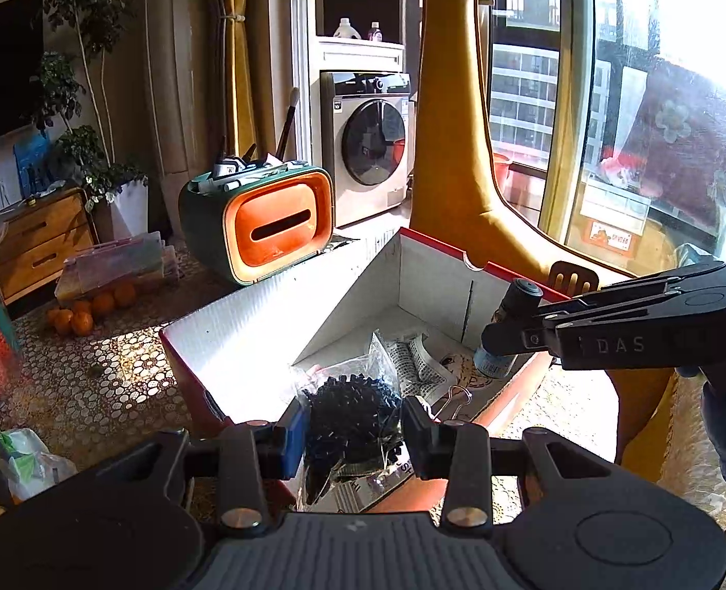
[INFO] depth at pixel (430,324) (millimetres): 454
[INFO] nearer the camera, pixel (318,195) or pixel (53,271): pixel (318,195)
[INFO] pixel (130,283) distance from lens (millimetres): 501
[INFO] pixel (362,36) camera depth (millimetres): 1854
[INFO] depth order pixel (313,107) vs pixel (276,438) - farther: pixel (313,107)
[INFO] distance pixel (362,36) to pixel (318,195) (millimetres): 1874
